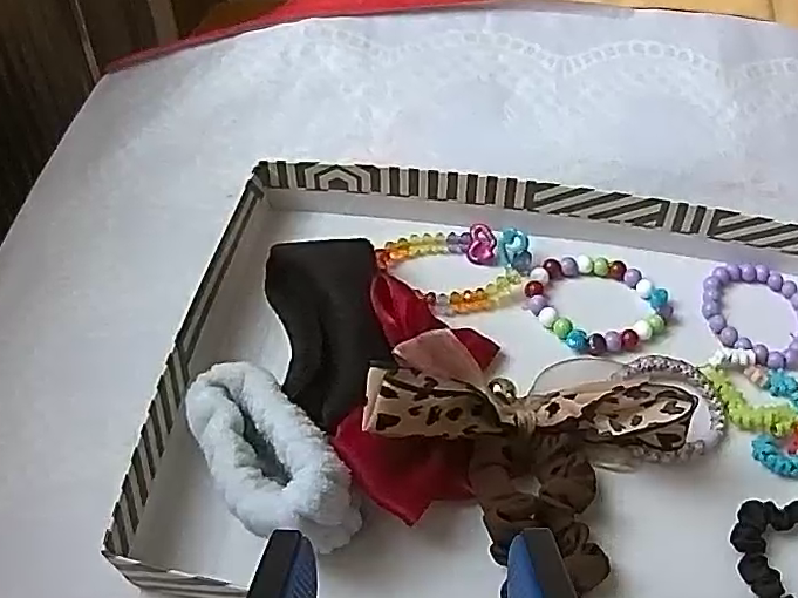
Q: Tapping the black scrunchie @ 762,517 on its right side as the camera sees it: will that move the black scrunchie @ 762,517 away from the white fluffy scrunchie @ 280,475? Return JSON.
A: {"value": "no"}
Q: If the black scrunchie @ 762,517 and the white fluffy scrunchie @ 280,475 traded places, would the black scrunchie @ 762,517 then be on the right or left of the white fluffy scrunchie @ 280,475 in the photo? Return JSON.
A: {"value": "left"}
